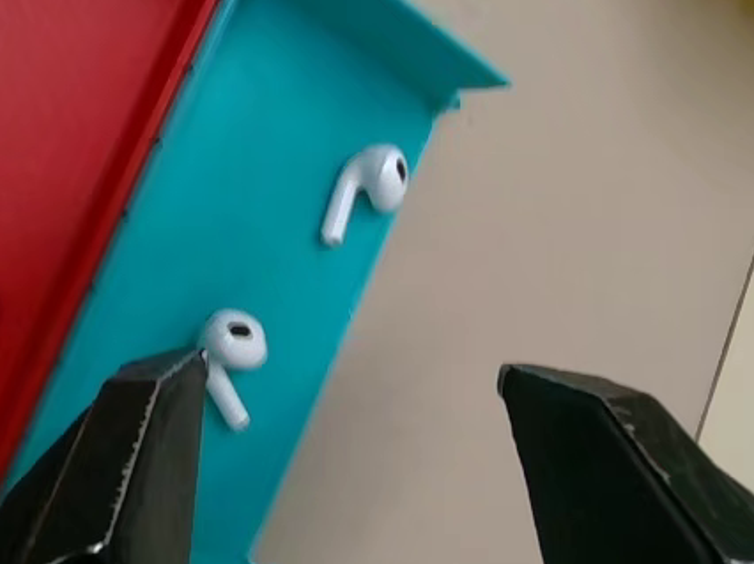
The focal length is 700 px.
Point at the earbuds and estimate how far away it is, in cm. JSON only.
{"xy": [384, 177], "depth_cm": 17.0}
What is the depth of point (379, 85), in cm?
17.5
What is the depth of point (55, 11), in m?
0.14
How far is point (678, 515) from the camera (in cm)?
6.4
